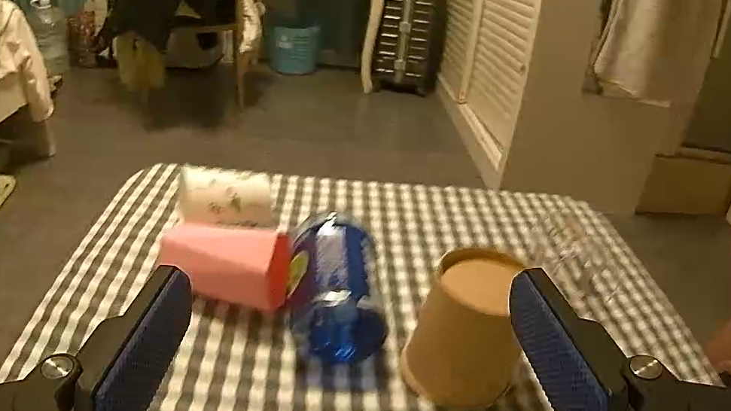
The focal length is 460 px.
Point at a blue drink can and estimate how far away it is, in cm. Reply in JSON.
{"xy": [335, 317], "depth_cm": 28.6}
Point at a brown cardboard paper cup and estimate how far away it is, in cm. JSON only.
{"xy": [461, 354], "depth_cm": 26.3}
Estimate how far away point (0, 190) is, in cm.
120.3
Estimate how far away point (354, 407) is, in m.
0.27
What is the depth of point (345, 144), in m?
1.93
